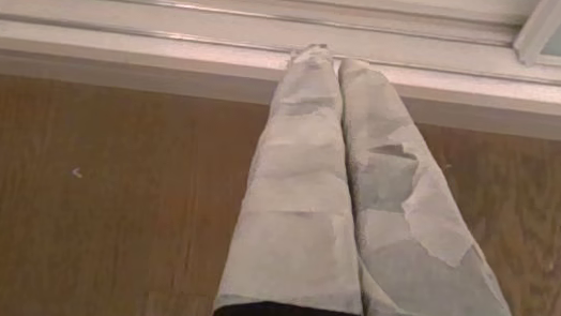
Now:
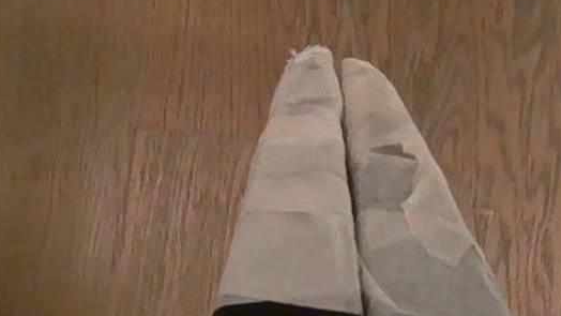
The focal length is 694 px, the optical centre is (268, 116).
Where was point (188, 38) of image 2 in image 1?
[195, 215]
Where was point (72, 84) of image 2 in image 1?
[96, 253]
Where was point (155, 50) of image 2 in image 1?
[167, 226]
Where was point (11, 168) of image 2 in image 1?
out of view
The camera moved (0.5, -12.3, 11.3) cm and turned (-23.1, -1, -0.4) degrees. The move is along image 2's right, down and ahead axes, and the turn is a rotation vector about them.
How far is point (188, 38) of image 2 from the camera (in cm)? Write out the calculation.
In image 1: (195, 215)
Lens distortion: small
Corrected for the turn = (195, 215) rotated by (23.1, 1, 0.4) degrees = (206, -70)
Parallax in y = -70 − 38 = -108 px
Pixels from centre = -70 − 116 = -186 px
Depth = (focal length × move down − pixels from centre × move ahead) ÷ parallax = (694 × (-12.3) − (-186) × 11.3) ÷ (-108) = (-8536.2 − (-2101.8)) ÷ (-108) = -6434.4 ÷ (-108) = 59.6 cm
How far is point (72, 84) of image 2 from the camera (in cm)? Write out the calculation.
In image 1: (96, 253)
Lens distortion: small
Corrected for the turn = (96, 253) rotated by (23.1, 1, 0.4) degrees = (108, -32)
Parallax in y = -32 − 84 = -116 px
Pixels from centre = -32 − 116 = -148 px
Depth = (focal length × move down − pixels from centre × move ahead) ÷ parallax = (694 × (-12.3) − (-148) × 11.3) ÷ (-116) = (-8536.2 − (-1672.4)) ÷ (-116) = -6863.8 ÷ (-116) = 59.2 cm
